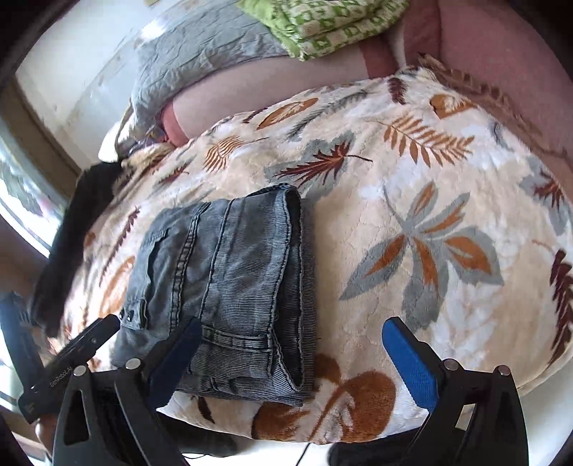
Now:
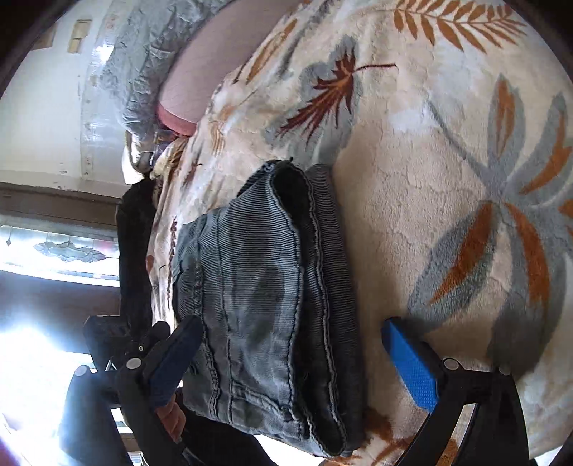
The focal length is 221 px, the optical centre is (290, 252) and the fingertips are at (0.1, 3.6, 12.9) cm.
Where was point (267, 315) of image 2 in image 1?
[254, 272]
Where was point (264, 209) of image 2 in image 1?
[272, 208]
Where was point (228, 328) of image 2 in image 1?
[210, 281]
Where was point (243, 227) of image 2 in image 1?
[251, 213]
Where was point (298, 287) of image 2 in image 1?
[284, 256]
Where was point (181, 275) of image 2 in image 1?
[167, 238]
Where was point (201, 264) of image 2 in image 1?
[196, 232]
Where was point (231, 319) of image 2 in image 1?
[217, 273]
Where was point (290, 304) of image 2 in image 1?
[276, 264]
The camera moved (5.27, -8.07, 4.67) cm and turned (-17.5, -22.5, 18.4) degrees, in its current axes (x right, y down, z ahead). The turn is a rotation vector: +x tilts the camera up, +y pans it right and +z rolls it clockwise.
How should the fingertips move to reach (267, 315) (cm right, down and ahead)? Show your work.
Match in image 1: (254, 272)
Lens distortion: small
Corrected for the turn = (254, 272) rotated by (17.5, 22.5, -18.4) degrees = (339, 200)
Disparity in y = 200 - 315 = -115 px
Pixels from centre = 200 - 252 = -52 px
Depth = (focal length * move down - pixels from centre * move ahead) / disparity = (221 * (-8.07) - (-52) * 4.67) / (-115) = (-1783.47 - (-242.84)) / (-115) = -1540.63 / (-115) = 13.4 cm
Right of the camera = (x - centre x) * depth / focal length = (267 - 290) * 13.4 / 221 = -1.4 cm
Down from the camera = (y - centre y) * depth / focal length = (315 - 252) * 13.4 / 221 = 3.8 cm
Offset = (right, down, depth) - fingertips = (-1.4, 3.8, 13.4) - (0.1, 3.6, 12.9) = (-1.5, 0.2, 0.5) cm
Would closing now pinch that exact spot? yes
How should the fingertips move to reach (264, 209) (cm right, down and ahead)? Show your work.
Match in image 1: (272, 208)
Lens distortion: small
Corrected for the turn = (272, 208) rotated by (17.5, 22.5, -18.4) degrees = (336, 122)
Disparity in y = 122 - 209 = -87 px
Pixels from centre = 122 - 252 = -130 px
Depth = (focal length * move down - pixels from centre * move ahead) / disparity = (221 * (-8.07) - (-130) * 4.67) / (-87) = (-1783.47 - (-607.1)) / (-87) = -1176.37 / (-87) = 13.5 cm
Right of the camera = (x - centre x) * depth / focal length = (264 - 290) * 13.5 / 221 = -1.6 cm
Down from the camera = (y - centre y) * depth / focal length = (209 - 252) * 13.5 / 221 = -2.6 cm
Offset = (right, down, depth) - fingertips = (-1.6, -2.6, 13.5) - (0.1, 3.6, 12.9) = (-1.7, -6.2, 0.6) cm
Would closing now pinch that exact spot? no
